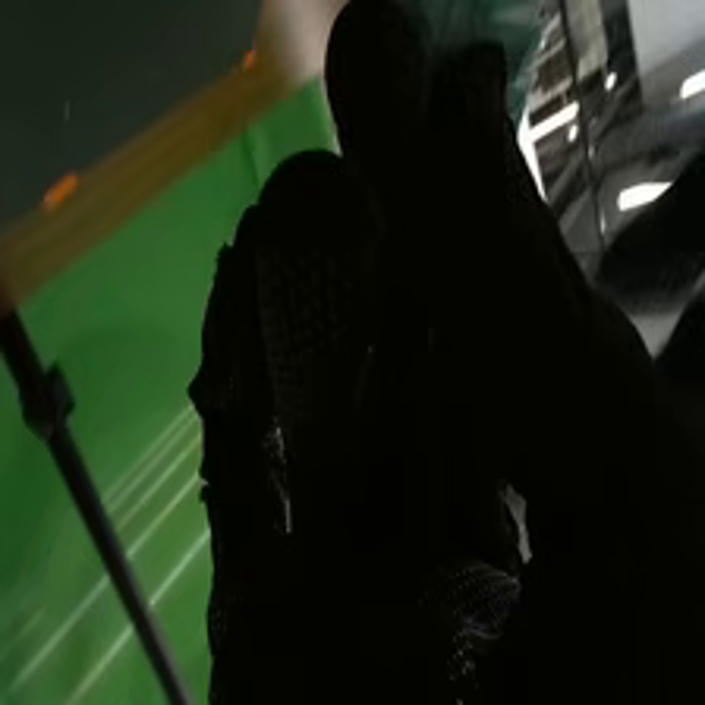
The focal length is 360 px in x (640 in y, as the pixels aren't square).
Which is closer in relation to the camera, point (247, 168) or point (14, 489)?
point (14, 489)

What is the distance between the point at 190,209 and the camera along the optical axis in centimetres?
119.5

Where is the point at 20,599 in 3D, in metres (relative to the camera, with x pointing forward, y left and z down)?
(0.992, 0.941, 0.394)

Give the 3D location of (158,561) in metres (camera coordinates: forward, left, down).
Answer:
(1.125, 0.628, 0.380)

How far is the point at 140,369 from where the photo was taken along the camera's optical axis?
1.107 meters

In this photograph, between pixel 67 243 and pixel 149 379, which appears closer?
pixel 67 243

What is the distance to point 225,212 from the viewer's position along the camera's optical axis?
125.6cm

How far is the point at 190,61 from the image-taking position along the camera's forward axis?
0.247 meters

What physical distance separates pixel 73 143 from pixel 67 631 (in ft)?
3.912

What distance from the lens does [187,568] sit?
3.823 ft

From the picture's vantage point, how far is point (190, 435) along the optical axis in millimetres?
1179

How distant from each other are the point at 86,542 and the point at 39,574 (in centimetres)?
11.2

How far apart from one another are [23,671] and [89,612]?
0.506ft

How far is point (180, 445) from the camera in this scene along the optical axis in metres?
1.165

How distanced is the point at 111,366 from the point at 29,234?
94.9 centimetres

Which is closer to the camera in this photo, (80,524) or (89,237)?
(89,237)

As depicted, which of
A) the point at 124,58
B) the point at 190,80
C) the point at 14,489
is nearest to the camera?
the point at 124,58

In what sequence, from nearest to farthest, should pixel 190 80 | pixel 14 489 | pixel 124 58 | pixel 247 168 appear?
pixel 124 58
pixel 190 80
pixel 14 489
pixel 247 168

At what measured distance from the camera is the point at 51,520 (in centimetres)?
103.5

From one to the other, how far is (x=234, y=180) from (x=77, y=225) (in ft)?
3.402

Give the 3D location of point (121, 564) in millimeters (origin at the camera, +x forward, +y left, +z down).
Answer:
(372, 248, 128)

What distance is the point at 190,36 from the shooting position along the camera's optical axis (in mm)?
228

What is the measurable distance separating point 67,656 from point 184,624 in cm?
30.9
